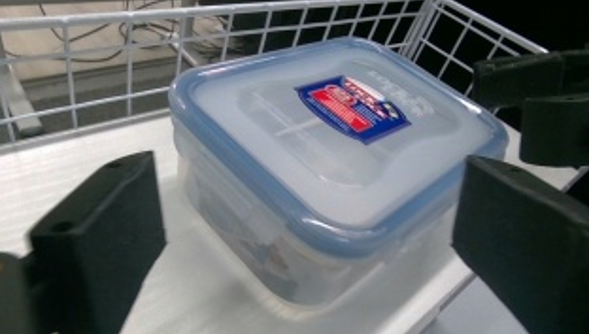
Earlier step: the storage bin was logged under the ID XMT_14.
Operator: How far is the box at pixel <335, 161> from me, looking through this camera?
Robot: about 13.7cm
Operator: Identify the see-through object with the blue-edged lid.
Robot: It is a plastic food storage container.
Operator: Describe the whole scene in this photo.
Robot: A clear plastic food container with a blue-rimmed lid sits on a white surface, with a red and blue label on its lid. Black gripper fingers appear on either side of it. A white wire grid runs along the back, with some dark cables visible behind it.
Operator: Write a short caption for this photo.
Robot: A gripper approaches a lidded plastic container on a white surface.
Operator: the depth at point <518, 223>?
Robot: about 8.7cm
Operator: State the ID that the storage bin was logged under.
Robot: The storage bin was logged under the ID XMT_14.
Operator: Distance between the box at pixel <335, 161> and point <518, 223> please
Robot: about 6.2cm
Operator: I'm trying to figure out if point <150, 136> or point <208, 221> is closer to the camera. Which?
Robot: point <208, 221>
